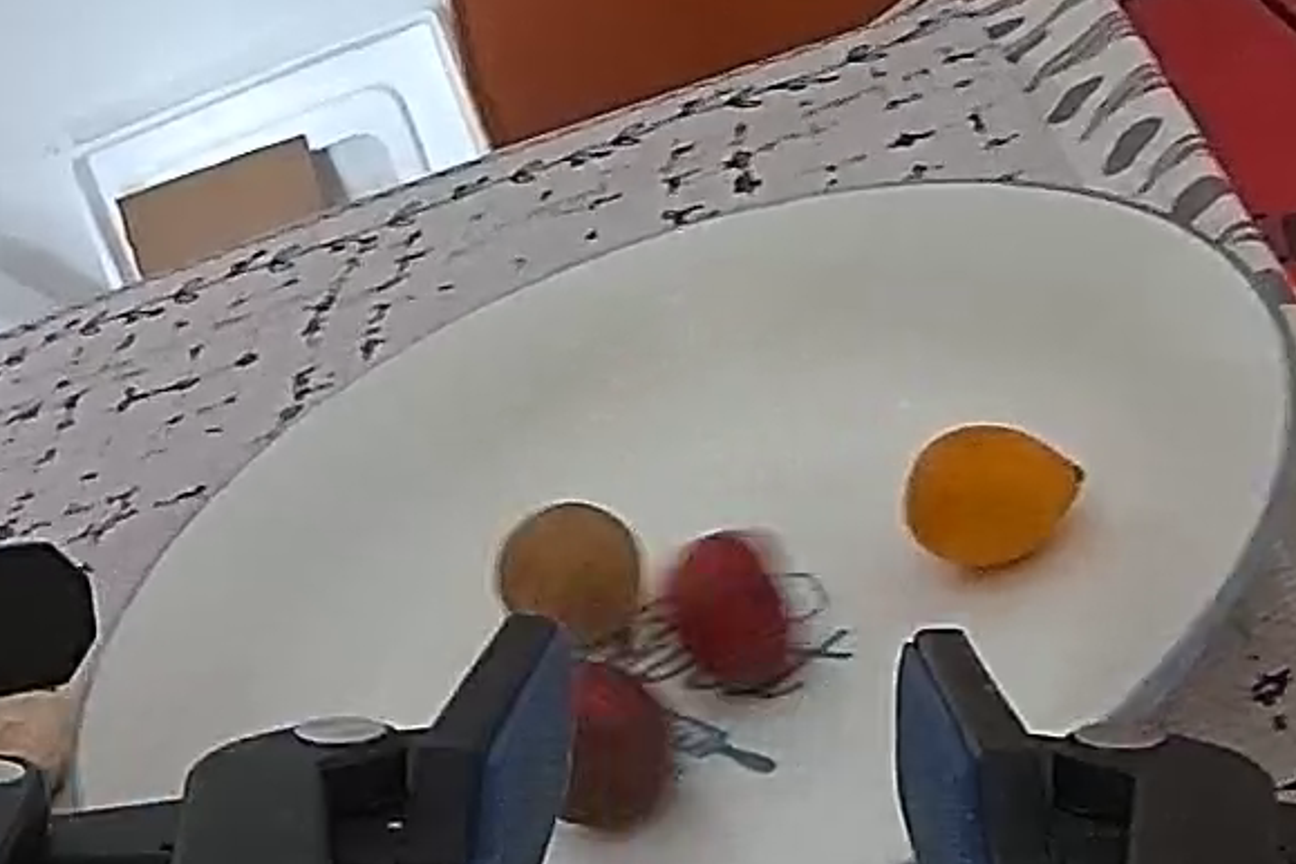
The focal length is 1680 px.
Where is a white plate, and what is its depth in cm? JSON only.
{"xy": [735, 372], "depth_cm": 33.5}
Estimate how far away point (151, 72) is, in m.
1.792
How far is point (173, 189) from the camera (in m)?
1.797
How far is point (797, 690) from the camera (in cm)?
26.1
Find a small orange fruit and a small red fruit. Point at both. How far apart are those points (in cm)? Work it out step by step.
Small orange fruit: at (983, 504), depth ≈ 26.5 cm
Small red fruit: at (721, 596), depth ≈ 26.0 cm
Difference across the image ≈ 4.4 cm
Depth difference = 26.5 - 26.0 = 0.5 cm
Distance = sqrt(difference across the image^2 + depth difference^2) = sqrt(4.4^2 + 0.5^2) = 4.4 cm
